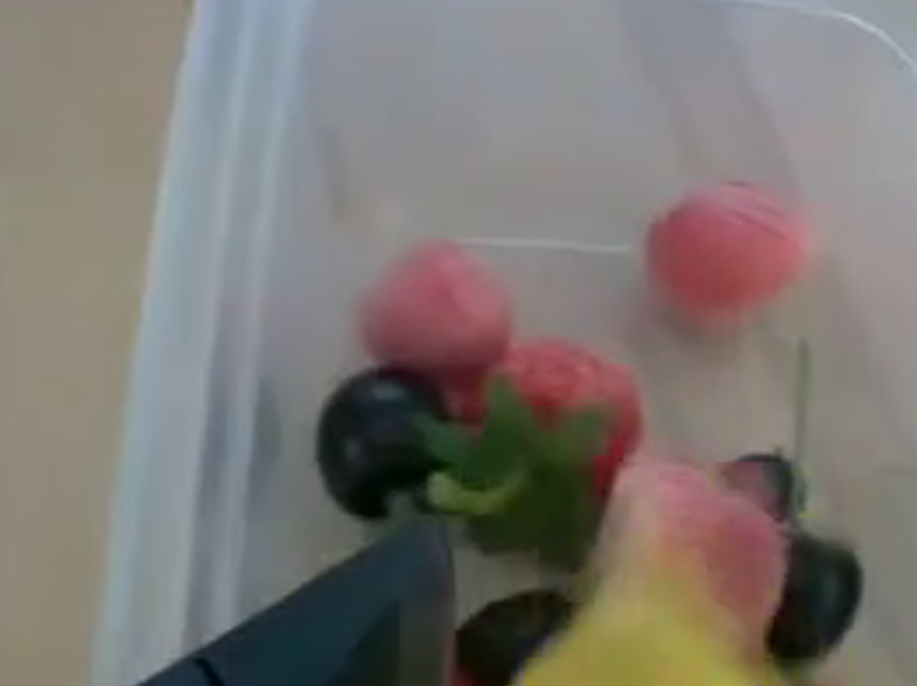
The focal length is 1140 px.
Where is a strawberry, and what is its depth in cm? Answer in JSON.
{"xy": [435, 306], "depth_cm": 19.6}
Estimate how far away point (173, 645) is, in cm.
11.1
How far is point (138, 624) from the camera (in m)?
0.11
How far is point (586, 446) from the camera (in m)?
0.19
